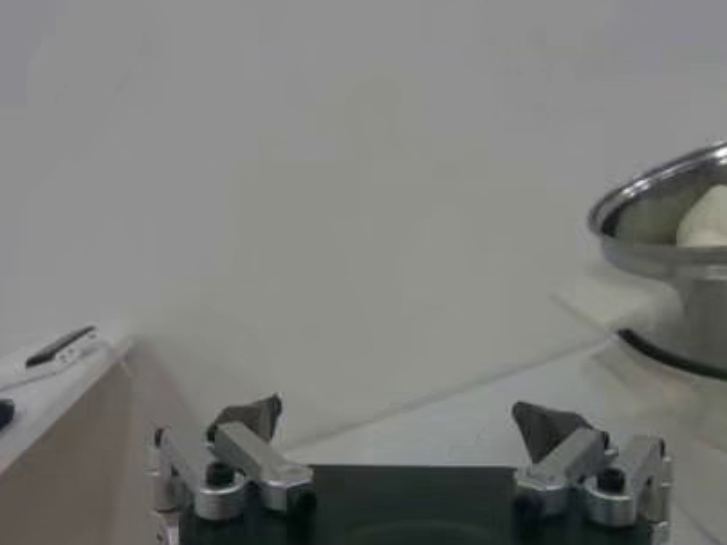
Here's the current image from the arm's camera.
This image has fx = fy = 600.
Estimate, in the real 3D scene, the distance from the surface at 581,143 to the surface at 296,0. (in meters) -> 0.343 meters
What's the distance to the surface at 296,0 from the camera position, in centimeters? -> 61.7 centimeters
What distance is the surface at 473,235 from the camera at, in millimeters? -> 672 millimeters
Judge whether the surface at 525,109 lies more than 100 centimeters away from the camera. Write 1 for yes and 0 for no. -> 0
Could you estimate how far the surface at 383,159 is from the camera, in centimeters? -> 65.4 centimeters
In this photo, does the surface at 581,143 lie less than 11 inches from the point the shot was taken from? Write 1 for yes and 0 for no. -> 0
